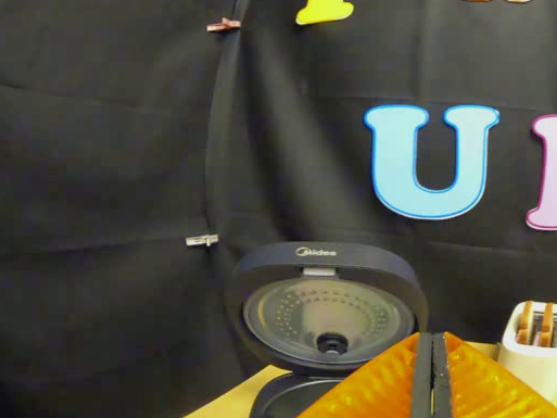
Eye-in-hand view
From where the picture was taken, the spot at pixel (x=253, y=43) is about 1.045m away.
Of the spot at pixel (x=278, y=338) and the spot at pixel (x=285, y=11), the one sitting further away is the spot at pixel (x=285, y=11).
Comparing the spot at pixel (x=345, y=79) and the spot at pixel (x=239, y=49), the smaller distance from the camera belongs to the spot at pixel (x=345, y=79).
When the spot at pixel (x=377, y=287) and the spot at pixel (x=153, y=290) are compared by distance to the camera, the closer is the spot at pixel (x=377, y=287).
